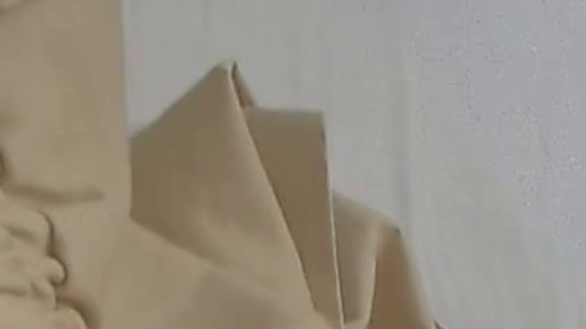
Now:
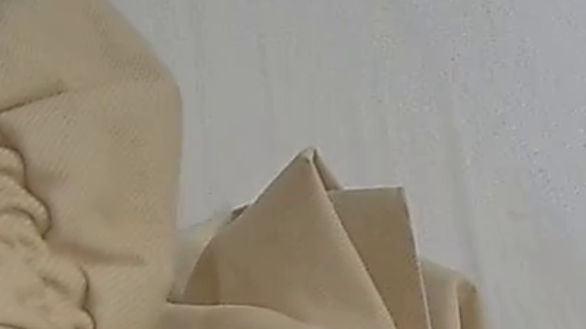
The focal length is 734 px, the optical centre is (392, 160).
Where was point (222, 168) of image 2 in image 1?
[144, 80]
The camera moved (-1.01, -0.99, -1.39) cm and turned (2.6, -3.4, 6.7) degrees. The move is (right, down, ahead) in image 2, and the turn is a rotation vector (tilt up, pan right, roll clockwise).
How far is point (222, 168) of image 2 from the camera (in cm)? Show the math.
Match in image 1: (144, 80)
Lens distortion: too large to triangulate
Estimated depth ~ 26.4 cm
